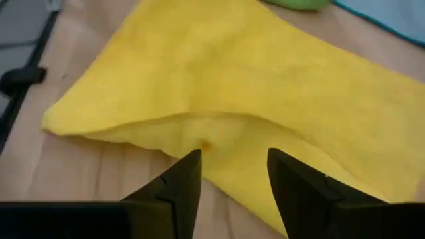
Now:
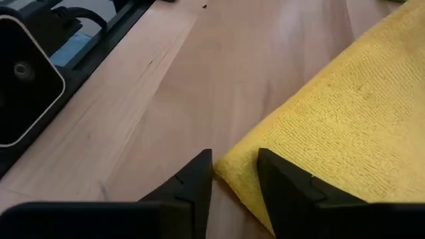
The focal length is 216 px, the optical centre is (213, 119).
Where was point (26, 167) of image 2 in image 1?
out of view
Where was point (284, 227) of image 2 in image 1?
on the gripper
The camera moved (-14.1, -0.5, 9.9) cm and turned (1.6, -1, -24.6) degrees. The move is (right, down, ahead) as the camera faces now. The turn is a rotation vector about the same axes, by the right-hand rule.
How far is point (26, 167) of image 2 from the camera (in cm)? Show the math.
In image 1: out of view, so can't triangulate
Depth ≈ 8.7 cm
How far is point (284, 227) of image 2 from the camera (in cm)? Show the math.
In image 1: it moves with the camera, so can't triangulate
Depth ≈ 7.5 cm
